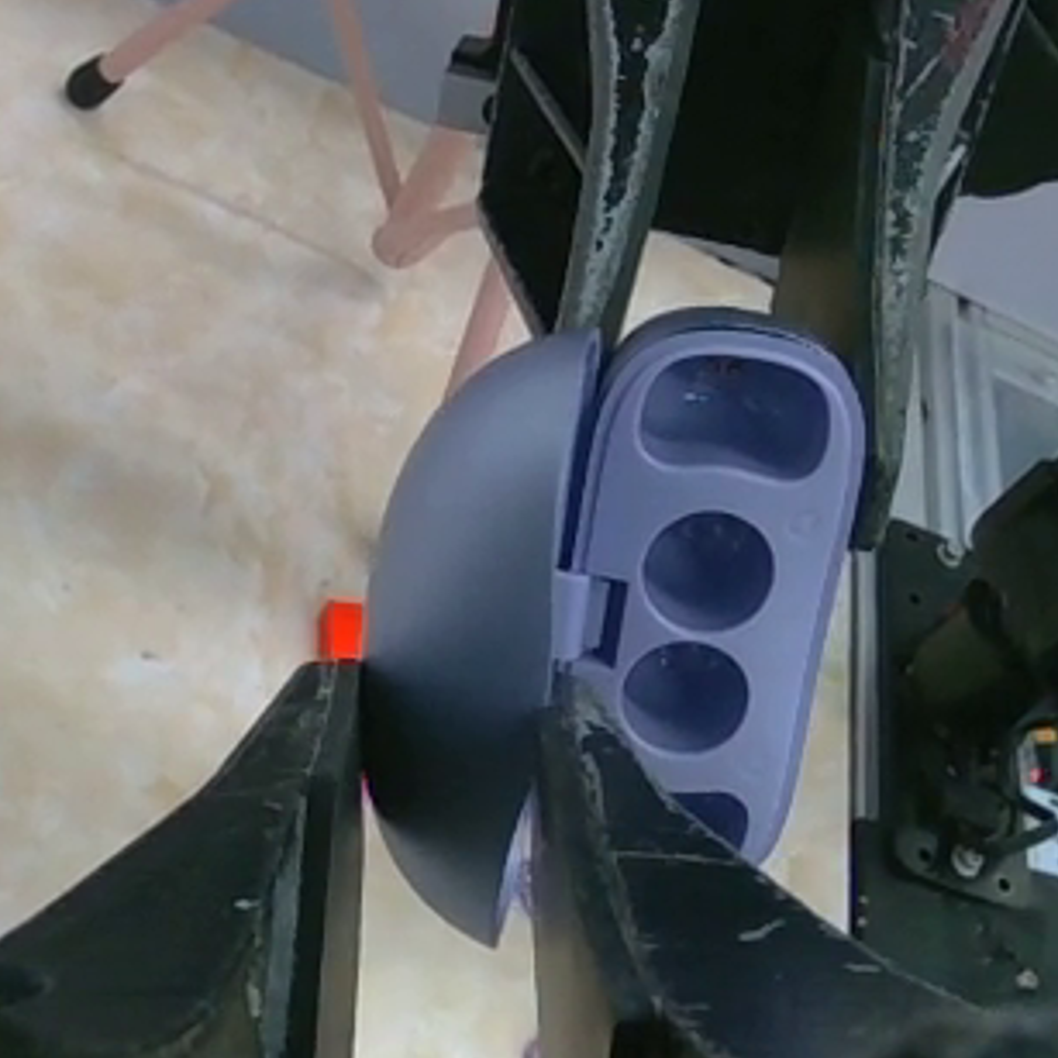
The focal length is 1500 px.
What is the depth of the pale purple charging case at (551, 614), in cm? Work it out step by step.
True span ≈ 4.6 cm
Endpoints: (374, 576), (815, 671)
Span in pixels = √((815 - 374)² + (671 - 576)²) = 451 px
Distance = focal length × true span / span in pixels = 1500 × 4.6 / 451 = 15.3 cm
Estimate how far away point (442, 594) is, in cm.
13.4
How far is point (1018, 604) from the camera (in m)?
0.608
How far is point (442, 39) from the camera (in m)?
0.801
